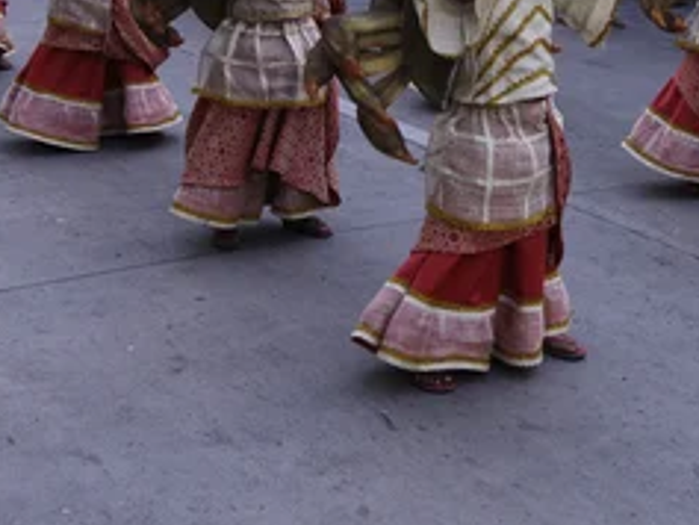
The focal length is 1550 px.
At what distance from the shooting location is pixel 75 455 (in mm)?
4261

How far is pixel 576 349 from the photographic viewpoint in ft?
16.1

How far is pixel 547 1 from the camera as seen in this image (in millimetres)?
4485

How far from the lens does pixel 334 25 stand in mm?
4463

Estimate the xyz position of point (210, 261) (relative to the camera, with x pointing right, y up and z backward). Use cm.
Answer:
(-51, 1, -589)

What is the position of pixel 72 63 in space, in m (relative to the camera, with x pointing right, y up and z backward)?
(-1.27, 0.92, -7.29)

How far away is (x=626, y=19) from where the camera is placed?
11.4 m

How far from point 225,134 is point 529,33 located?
182 centimetres

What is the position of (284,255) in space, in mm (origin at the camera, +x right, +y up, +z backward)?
(-243, 30, -5968)

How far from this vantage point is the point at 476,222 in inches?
177

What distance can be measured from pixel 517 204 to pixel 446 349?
476 millimetres

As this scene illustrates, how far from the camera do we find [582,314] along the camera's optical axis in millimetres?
5300

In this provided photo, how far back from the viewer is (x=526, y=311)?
4.69m

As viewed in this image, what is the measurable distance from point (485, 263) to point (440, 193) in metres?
0.25

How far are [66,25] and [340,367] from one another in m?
2.99

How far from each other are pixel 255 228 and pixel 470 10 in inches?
85.4

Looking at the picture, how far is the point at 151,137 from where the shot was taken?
25.3 feet
